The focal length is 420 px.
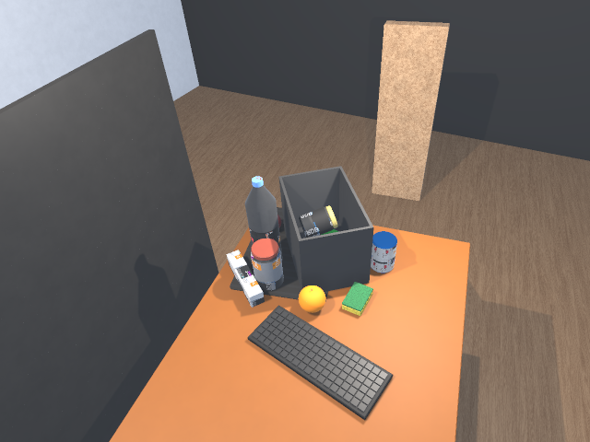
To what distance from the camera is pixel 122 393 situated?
142.9 cm

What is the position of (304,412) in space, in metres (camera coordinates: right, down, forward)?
(0.022, 0.439, 0.966)

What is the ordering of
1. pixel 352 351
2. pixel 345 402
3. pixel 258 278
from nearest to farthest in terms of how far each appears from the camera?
pixel 345 402, pixel 352 351, pixel 258 278

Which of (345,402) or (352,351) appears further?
(352,351)

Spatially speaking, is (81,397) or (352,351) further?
(81,397)

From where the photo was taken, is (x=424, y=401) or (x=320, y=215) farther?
(x=320, y=215)

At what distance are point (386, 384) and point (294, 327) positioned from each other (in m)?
0.274

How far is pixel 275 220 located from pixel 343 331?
357mm

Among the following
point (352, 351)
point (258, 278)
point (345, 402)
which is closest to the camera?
point (345, 402)

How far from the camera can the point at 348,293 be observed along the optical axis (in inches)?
46.70

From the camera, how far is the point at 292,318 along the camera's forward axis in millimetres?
1144

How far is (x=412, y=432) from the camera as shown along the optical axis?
0.918 m

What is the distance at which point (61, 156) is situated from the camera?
40.44 inches

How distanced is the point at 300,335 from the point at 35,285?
66.6 cm

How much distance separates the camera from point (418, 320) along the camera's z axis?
113.3cm

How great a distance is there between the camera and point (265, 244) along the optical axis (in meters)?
1.185

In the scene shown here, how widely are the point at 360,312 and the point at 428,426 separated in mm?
320

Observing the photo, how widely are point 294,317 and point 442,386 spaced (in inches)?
15.85

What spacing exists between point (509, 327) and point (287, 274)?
136.9 cm

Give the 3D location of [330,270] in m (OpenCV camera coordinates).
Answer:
(0.099, 0.137, 1.169)

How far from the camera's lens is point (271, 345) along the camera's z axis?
3.554ft

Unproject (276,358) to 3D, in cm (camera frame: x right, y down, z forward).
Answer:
(-4.8, 35.0, 106.9)

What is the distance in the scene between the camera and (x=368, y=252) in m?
1.155
